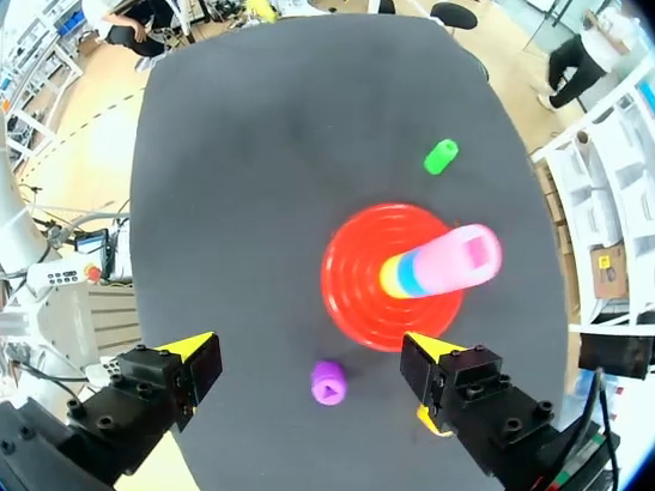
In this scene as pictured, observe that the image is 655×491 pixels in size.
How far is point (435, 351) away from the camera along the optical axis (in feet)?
0.261

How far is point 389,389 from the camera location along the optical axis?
262 mm

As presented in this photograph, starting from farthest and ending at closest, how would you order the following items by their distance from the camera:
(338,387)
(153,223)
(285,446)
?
(153,223) > (285,446) > (338,387)

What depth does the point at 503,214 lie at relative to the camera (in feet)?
0.993

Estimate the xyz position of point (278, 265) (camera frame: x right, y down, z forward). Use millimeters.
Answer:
(-57, 23, 289)

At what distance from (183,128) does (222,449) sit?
1.580ft

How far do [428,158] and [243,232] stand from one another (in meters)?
0.258

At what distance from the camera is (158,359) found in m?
0.064

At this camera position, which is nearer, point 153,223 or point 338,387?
point 338,387

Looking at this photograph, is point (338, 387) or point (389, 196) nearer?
point (338, 387)

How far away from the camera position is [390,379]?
265 mm

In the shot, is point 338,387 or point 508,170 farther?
point 508,170

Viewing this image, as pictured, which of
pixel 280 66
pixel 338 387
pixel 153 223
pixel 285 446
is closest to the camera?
pixel 338 387

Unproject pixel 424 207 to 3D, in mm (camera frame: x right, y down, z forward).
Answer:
(123, -48, 303)

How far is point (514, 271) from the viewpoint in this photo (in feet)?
0.947

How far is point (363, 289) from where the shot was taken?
26.1 cm

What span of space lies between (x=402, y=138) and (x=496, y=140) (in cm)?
17.6

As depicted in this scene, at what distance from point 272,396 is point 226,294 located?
5.41 inches

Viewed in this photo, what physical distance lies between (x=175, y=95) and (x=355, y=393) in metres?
0.546

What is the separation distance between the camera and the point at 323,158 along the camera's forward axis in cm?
31.3

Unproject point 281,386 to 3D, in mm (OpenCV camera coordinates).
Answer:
(-53, 166, 263)

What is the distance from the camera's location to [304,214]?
29.9 cm

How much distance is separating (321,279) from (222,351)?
15.2 centimetres
